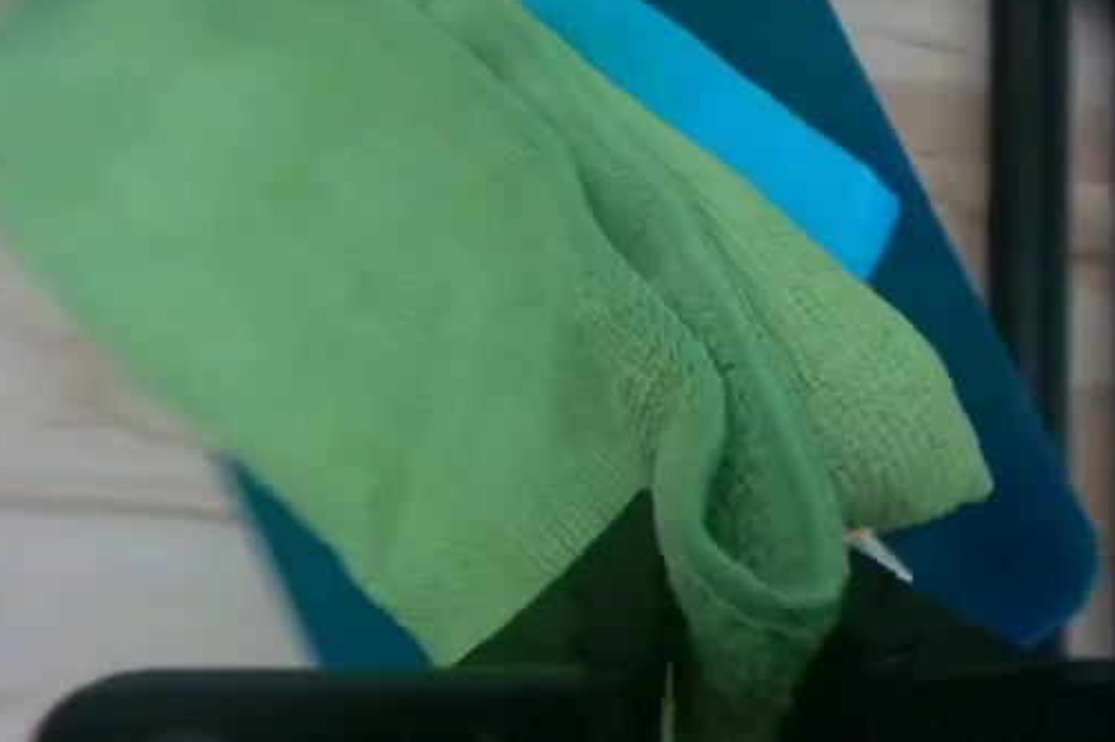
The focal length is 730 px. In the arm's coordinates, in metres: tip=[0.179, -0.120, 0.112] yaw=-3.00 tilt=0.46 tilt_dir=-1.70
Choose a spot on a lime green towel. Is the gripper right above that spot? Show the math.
Lime green towel: pixel (429, 321)
Spot straight below the gripper: (611, 480)
Gap right in the picture ≈ -0.049 m
Gap up in the picture ≈ 0.039 m
Picture right, in the arm's axes = (cos(yaw), sin(yaw)) = (cos(-3.00), sin(-3.00)) = (-0.990, -0.141)
Picture up, in the arm's axes = (-sin(yaw), cos(yaw)) = (0.141, -0.990)
Move = gap right * picture right + gap up * picture up = -0.049 * (-0.990, -0.141) + 0.039 * (0.141, -0.990) = (0.054, -0.032) m
Target = tip + move = (0.179, -0.120) + (0.054, -0.032) = (0.233, -0.152) m
Length of the move = sqrt(0.054^2 + (-0.032)^2) = 0.063 m
Lined up (within 0.02 m)? 0.063 >= 0.02, so no
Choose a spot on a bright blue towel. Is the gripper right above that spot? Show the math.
Bright blue towel: pixel (740, 132)
Spot straight below the gripper: (611, 480)
Gap right in the picture ≈ 0.028 m
Gap up in the picture ≈ 0.094 m
Picture right, in the arm's axes = (cos(yaw), sin(yaw)) = (cos(-3.00), sin(-3.00)) = (-0.990, -0.141)
Picture up, in the arm's axes = (-sin(yaw), cos(yaw)) = (0.141, -0.990)
Move = gap right * picture right + gap up * picture up = 0.028 * (-0.990, -0.141) + 0.094 * (0.141, -0.990) = (-0.014, -0.097) m
Target = tip + move = (0.179, -0.120) + (-0.014, -0.097) = (0.165, -0.217) m
Length of the move = sqrt((-0.014)^2 + (-0.097)^2) = 0.098 m
Lined up (within 0.02 m)? 0.098 >= 0.02, so no
